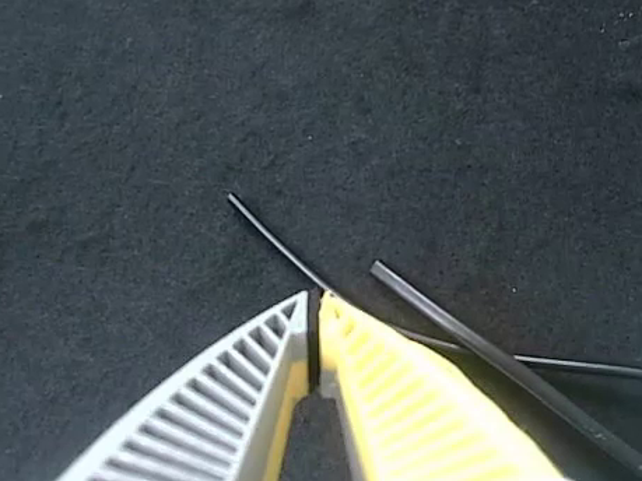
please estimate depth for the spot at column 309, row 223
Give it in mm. roughly 190 millimeters
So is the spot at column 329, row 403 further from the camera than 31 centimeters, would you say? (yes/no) no
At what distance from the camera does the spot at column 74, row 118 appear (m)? roughly 0.212 meters
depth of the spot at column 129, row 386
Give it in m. roughly 0.181 meters
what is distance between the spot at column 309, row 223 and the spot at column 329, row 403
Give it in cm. roughly 5.2 centimeters
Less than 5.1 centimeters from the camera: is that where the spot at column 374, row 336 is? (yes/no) no
